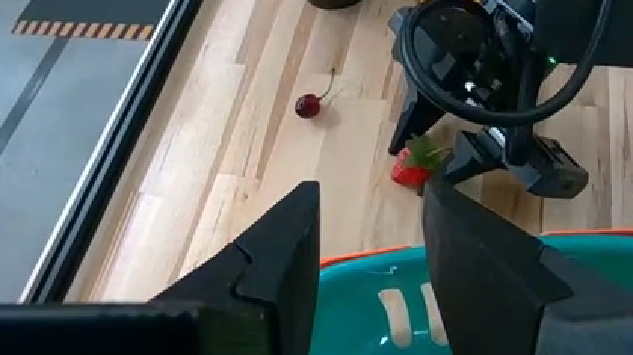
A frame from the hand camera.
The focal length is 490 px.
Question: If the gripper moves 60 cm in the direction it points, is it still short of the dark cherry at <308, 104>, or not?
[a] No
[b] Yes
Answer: [a]

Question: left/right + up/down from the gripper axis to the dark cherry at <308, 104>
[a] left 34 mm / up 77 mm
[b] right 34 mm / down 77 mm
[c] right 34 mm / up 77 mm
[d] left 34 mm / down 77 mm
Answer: [d]

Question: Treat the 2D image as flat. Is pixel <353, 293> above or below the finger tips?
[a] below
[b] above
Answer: [a]

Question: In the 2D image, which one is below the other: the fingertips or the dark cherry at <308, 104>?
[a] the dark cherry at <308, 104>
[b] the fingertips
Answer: [b]

